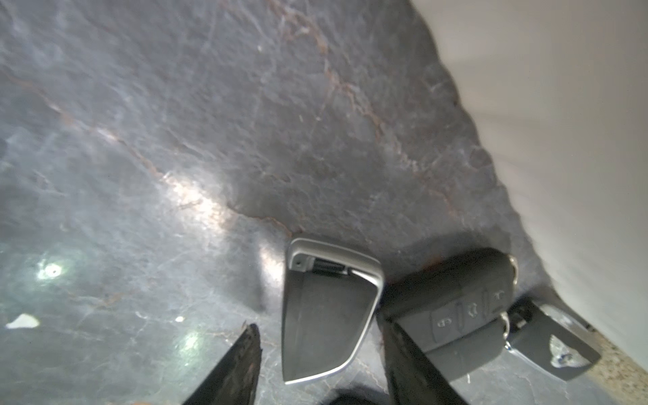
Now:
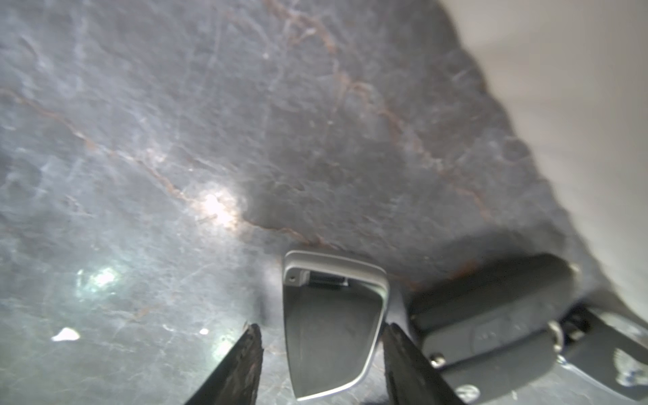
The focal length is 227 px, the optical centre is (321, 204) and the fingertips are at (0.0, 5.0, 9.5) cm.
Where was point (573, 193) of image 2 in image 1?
[526, 199]
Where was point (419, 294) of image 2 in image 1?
[390, 285]
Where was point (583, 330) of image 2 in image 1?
[526, 320]
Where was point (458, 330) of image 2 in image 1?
[419, 317]
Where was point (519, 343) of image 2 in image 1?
[475, 332]
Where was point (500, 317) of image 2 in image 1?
[455, 305]
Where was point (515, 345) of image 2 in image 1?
[472, 333]
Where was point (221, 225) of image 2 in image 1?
[204, 212]
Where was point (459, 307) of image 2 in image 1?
[424, 297]
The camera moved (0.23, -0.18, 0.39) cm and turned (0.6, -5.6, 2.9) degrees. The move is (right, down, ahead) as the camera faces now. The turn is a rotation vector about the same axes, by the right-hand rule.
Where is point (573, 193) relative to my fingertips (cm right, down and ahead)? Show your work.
Same point in image 1: (526, 199)
Lens distortion: small
Without the rotation = (526, 199) rotated by (-0.6, 5.6, -2.9) degrees = (570, 189)
Shift in y = 189 - 193 = -4 px, too small to triangulate
Depth by eye: about 8.6 cm
Right of the camera = (x - centre x) * depth / focal length = (573 - 321) * 8.6 / 227 = 9.5 cm
Down from the camera = (y - centre y) * depth / focal length = (193 - 204) * 8.6 / 227 = -0.4 cm
Offset = (right, down, depth) - fingertips = (9.5, -0.4, 8.6) - (0.0, 5.0, 9.5) = (9.5, -5.4, -0.9) cm
Is that point where the fingertips would close? no
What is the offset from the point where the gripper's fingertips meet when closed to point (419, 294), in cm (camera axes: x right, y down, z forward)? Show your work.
Same point in image 1: (390, 285)
Lens distortion: small
Without the rotation = (390, 285) rotated by (-0.6, 5.6, -2.9) degrees = (420, 286)
Shift in y = 286 - 294 = -8 px, too small to triangulate
Depth by eye: about 10.0 cm
Right of the camera: about 4.3 cm
Down from the camera: about 3.7 cm
Offset = (right, down, depth) - fingertips = (4.3, 3.7, 10.0) - (0.0, 5.0, 9.5) = (4.3, -1.3, 0.5) cm
Is that point where the fingertips would close? maybe
